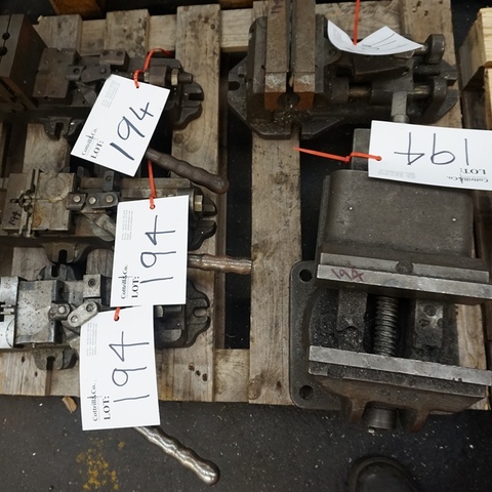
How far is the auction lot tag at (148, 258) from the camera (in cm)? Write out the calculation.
Endpoints: (146, 199), (146, 305)
Physical size: about 12.1 cm
Size in the image = 305 - 199 = 106 px
Focal length: about 490 px
Distance from the camera = focal length * physical size / size in the image = 490 * 12.1 / 106 = 55.9 cm
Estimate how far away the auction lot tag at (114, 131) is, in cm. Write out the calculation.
Endpoints: (139, 82), (103, 167)
Physical size: about 11.9 cm
Size in the image = sqrt((139 - 103)^2 + (167 - 82)^2) = 92 px
Distance from the camera = focal length * physical size / size in the image = 490 * 11.9 / 92 = 63.4 cm
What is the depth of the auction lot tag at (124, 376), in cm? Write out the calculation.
Endpoints: (112, 311), (120, 428)
Physical size: about 13.0 cm
Size in the image = sqrt((120 - 112)^2 + (428 - 311)^2) = 117 px
Distance from the camera = focal length * physical size / size in the image = 490 * 13.0 / 117 = 54.4 cm
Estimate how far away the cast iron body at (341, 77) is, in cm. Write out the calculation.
Endpoints: (227, 81), (456, 69)
Physical size: about 29.1 cm
Size in the image = sqrt((456 - 227)^2 + (81 - 69)^2) = 229 px
Distance from the camera = focal length * physical size / size in the image = 490 * 29.1 / 229 = 62.3 cm
